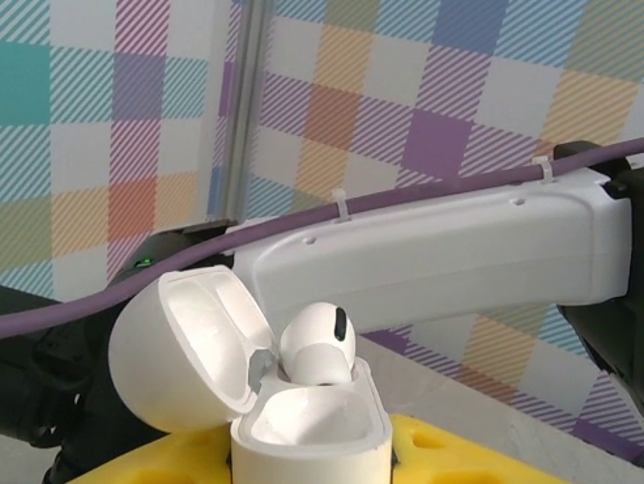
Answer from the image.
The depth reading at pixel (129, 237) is 77.1 centimeters.
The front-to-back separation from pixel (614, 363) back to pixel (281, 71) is 59.1 centimeters.
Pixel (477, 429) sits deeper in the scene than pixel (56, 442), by 37.0 centimeters.
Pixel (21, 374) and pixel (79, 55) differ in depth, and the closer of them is pixel (21, 374).
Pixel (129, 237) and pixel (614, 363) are 68.0 centimeters apart.
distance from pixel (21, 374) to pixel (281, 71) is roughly 69.9 centimeters
